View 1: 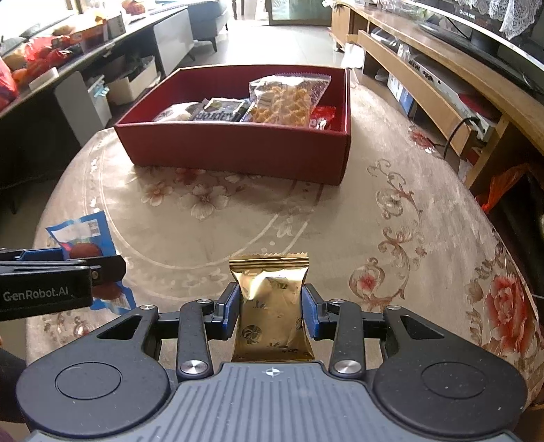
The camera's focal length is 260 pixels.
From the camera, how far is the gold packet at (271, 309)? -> That's 5.1 inches.
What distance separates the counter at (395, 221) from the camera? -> 9.7 inches from the camera.
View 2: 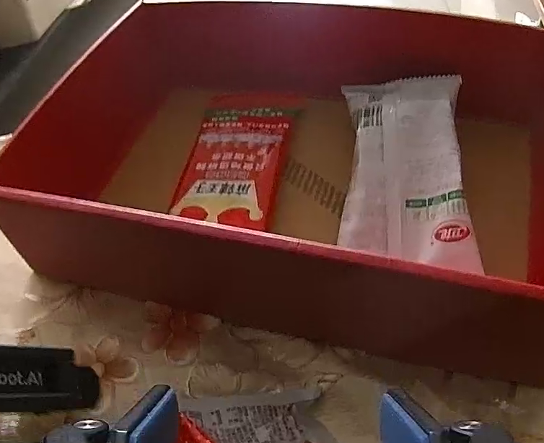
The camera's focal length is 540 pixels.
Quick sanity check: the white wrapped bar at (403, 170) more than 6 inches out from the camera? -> yes
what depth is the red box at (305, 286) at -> Somewhere near 7.9 inches.
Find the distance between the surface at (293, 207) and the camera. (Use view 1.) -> 10.4 inches.
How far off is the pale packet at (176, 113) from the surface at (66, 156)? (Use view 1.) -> Around 18.8 inches, point to point.
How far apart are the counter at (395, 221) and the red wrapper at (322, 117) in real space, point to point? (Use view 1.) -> About 6.0 inches.
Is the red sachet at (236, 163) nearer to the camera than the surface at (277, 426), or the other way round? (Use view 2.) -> The closer one is the surface at (277, 426).
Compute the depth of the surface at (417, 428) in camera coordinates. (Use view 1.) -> Somewhere near 1.3 inches.
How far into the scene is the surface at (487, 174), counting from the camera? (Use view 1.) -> I'd estimate 12.9 inches.
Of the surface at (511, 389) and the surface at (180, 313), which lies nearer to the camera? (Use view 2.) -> It looks like the surface at (511, 389) is nearer.
